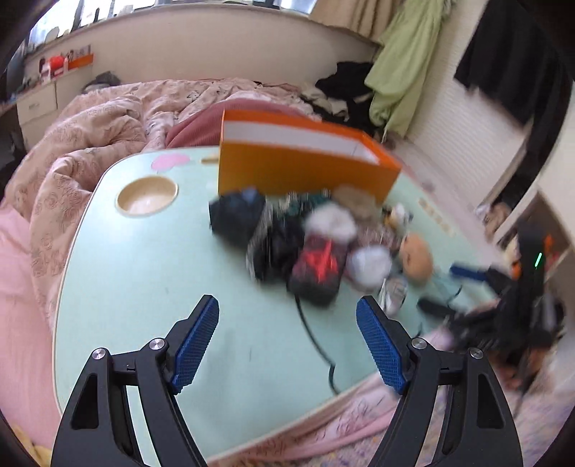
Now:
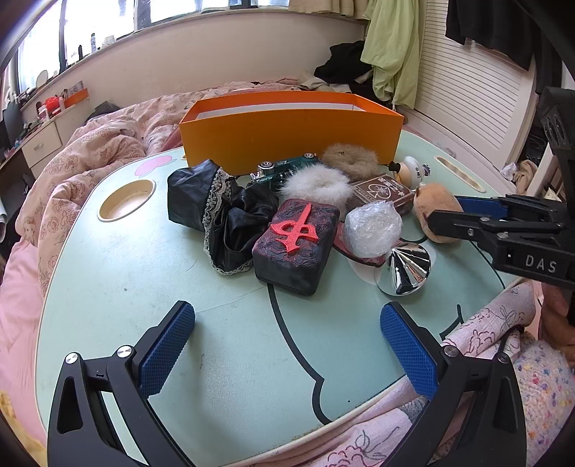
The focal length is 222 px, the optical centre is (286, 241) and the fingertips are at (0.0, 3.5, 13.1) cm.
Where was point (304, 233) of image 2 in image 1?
[329, 265]
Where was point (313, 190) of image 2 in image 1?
[331, 229]
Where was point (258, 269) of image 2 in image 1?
[294, 287]
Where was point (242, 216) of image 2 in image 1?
[282, 244]
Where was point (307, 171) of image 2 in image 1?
[326, 211]
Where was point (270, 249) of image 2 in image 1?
[307, 274]
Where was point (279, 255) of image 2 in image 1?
[313, 280]
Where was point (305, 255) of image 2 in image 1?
[330, 282]
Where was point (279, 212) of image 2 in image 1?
[308, 243]
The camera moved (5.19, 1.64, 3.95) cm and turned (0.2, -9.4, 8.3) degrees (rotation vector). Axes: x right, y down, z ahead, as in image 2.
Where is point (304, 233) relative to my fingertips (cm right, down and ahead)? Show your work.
Same point in image 1: (329, 265)
Lens distortion: small
Corrected for the turn = (329, 265) rotated by (-0.2, 9.4, -8.3) degrees = (372, 257)
Disparity in x = 372 - 304 = 68 px
Pixels from centre = 372 - 286 = 86 px
Depth = (focal length * move right - pixels from centre * move ahead) / disparity = (222 * 5.19 - 86 * 3.95) / 68 = (1152.18 - 339.7) / 68 = 812.48 / 68 = 11.9 cm
Right of the camera = (x - centre x) * depth / focal length = (304 - 286) * 11.9 / 222 = 1.0 cm
Down from the camera = (y - centre y) * depth / focal length = (233 - 241) * 11.9 / 222 = -0.4 cm
Offset = (right, down, depth) - fingertips = (1.0, -0.4, 11.9) - (0.0, 3.5, 13.1) = (1.0, -3.9, -1.2) cm
Between the fingers? no
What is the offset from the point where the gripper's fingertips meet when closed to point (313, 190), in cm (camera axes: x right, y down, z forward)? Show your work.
Same point in image 1: (331, 229)
Lens distortion: small
Corrected for the turn = (331, 229) rotated by (-0.2, 9.4, -8.3) degrees = (368, 220)
Disparity in x = 368 - 313 = 55 px
Pixels from centre = 368 - 286 = 82 px
Depth = (focal length * move right - pixels from centre * move ahead) / disparity = (222 * 5.19 - 82 * 3.95) / 55 = (1152.18 - 323.9) / 55 = 828.28 / 55 = 15.1 cm
Right of the camera = (x - centre x) * depth / focal length = (313 - 286) * 15.1 / 222 = 1.8 cm
Down from the camera = (y - centre y) * depth / focal length = (190 - 241) * 15.1 / 222 = -3.5 cm
Offset = (right, down, depth) - fingertips = (1.8, -3.5, 15.1) - (0.0, 3.5, 13.1) = (1.8, -7.0, 2.0) cm
Between the fingers? no
